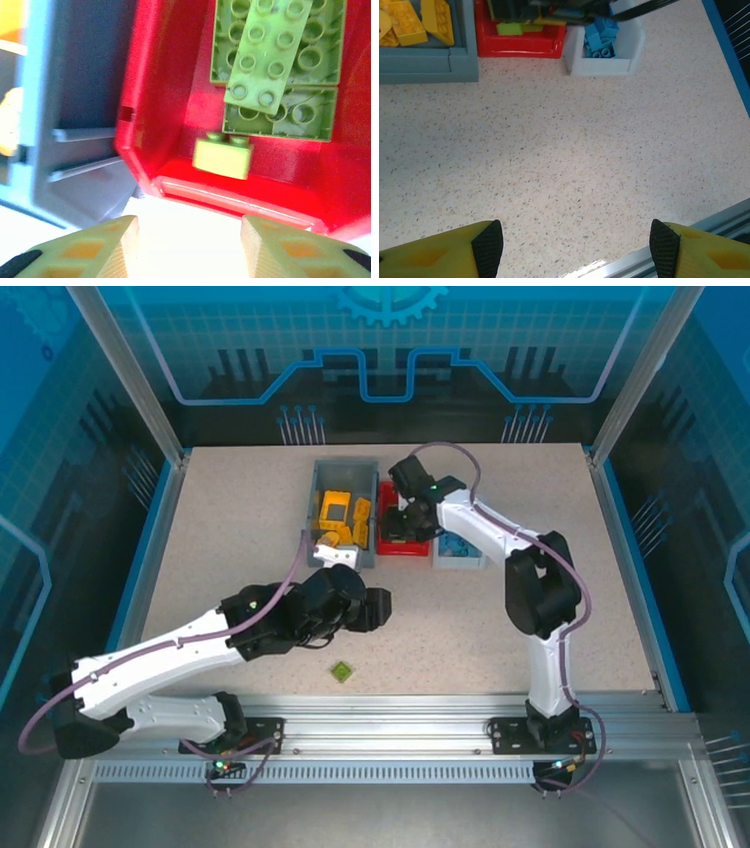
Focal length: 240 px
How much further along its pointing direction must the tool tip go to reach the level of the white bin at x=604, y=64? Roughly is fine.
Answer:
roughly 13 inches
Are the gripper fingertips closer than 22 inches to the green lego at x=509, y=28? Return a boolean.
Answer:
true
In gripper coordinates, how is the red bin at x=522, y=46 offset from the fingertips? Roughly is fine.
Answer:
left 3 inches, up 2 inches, forward 11 inches
